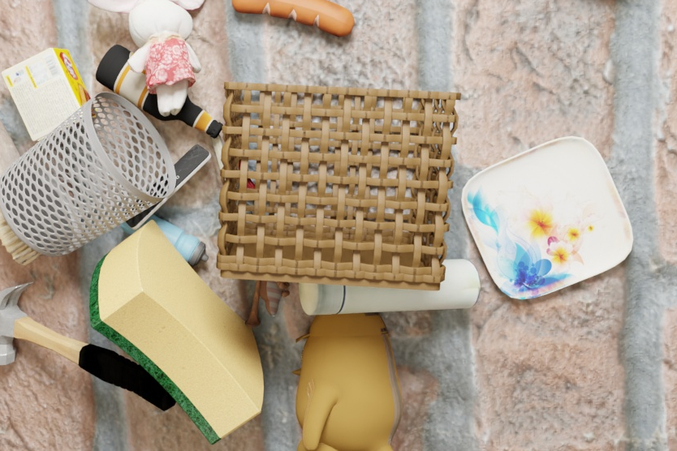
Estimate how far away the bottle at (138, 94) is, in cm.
100.6
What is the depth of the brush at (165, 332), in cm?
94.7
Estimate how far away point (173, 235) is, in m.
1.022
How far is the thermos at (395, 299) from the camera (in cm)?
95.3
